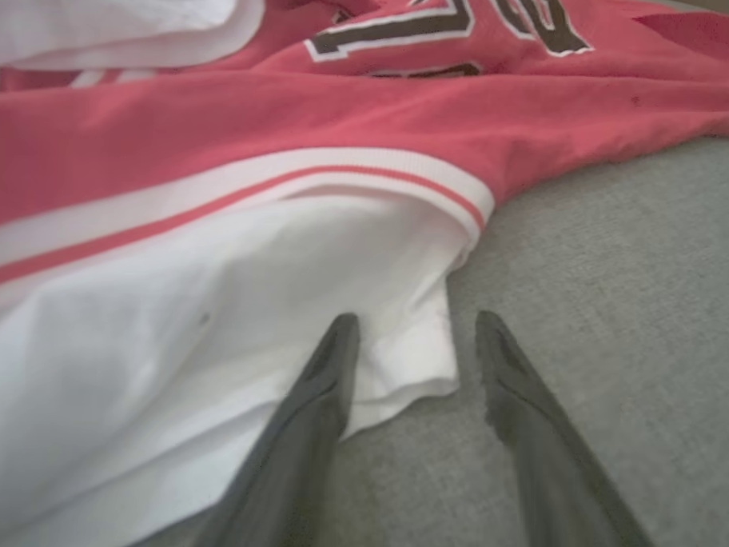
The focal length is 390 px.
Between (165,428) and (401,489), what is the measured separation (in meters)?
0.05

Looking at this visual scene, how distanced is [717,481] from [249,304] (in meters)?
0.13

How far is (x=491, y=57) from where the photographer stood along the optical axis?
149 millimetres

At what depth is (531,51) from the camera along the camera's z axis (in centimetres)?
15.8

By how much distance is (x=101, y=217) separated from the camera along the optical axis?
0.11m

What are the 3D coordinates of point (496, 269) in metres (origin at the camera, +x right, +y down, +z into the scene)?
(0.041, -0.001, 0.118)

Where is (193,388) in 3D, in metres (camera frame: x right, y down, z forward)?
(-0.039, 0.026, 0.093)

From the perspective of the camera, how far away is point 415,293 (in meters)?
0.11

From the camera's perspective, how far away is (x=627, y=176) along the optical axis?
0.500 feet

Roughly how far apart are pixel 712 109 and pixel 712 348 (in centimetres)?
14.5

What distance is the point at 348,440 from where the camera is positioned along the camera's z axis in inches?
3.43

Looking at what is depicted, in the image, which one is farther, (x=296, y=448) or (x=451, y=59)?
(x=451, y=59)

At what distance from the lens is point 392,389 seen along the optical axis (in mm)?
93

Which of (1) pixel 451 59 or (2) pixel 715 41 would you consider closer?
(1) pixel 451 59

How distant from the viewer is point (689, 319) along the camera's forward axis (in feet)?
0.38

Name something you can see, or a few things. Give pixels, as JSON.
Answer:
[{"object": "sleeve", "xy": [184, 345]}]

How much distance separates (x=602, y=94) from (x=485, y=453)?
0.505 feet
